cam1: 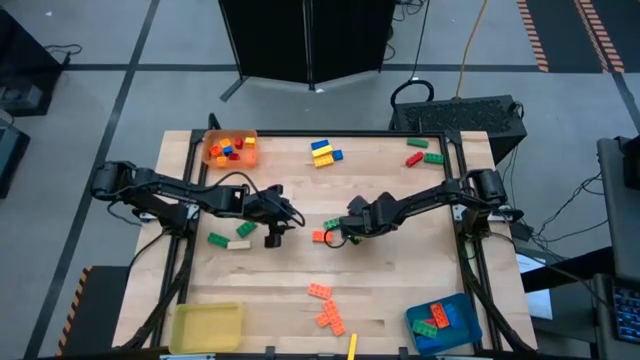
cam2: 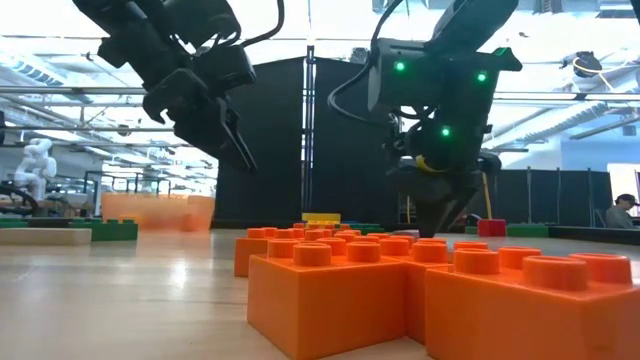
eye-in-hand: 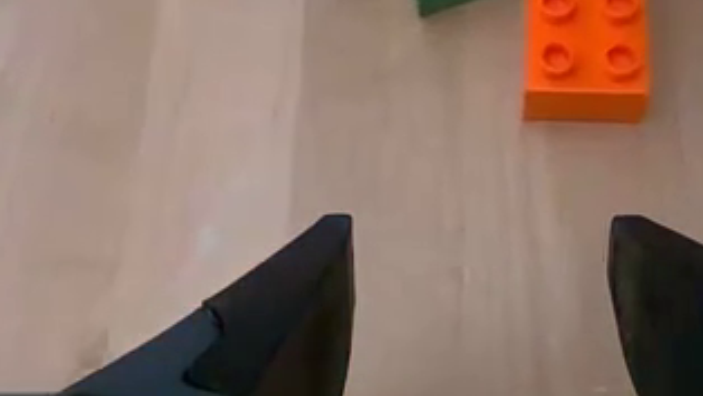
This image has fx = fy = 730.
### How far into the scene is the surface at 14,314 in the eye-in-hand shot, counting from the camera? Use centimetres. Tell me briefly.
20.7 cm or so.

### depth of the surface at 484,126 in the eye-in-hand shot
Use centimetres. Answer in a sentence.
Its depth is about 19.7 cm.

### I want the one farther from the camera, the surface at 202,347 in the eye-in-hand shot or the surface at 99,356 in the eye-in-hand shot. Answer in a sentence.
The surface at 99,356 in the eye-in-hand shot sits farther back.

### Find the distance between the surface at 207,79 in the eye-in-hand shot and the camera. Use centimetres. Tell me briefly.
About 21.6 cm.

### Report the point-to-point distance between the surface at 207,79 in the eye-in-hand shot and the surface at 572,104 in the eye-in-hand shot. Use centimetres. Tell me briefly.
About 10.6 cm, straight-line.

